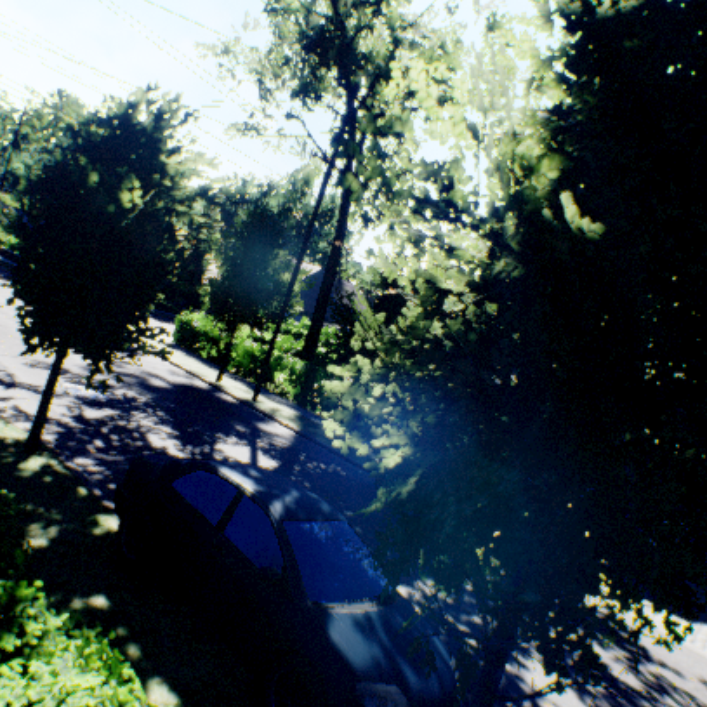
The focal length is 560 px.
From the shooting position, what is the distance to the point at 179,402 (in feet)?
54.8

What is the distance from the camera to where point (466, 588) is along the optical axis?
10.3 m

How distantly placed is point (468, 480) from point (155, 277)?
19.9ft

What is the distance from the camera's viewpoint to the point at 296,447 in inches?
639

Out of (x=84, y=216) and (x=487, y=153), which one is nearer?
(x=487, y=153)

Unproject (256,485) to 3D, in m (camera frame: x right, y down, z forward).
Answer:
(-1.18, 1.57, 6.61)

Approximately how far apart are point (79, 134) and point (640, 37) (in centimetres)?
807

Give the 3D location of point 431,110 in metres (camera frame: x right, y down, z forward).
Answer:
(0.47, -1.51, 3.44)

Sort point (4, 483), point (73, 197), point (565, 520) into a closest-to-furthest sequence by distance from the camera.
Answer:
point (565, 520) < point (4, 483) < point (73, 197)

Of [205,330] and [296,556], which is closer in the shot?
[296,556]

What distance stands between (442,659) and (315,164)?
29796 mm

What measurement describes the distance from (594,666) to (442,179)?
2634mm

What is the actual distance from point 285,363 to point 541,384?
20.3m

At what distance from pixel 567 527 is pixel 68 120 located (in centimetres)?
920

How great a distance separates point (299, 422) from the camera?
63.2 ft

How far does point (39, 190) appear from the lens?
7.98 m

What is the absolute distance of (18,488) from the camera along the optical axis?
7.75 m

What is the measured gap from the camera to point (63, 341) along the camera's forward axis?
28.9 feet

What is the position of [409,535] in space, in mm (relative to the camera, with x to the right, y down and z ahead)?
(384, 1298, 4042)

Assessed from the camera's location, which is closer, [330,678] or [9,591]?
[9,591]

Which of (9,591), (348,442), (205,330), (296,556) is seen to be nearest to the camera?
(9,591)

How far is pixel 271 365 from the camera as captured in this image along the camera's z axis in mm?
23858

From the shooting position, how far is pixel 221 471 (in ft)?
22.1
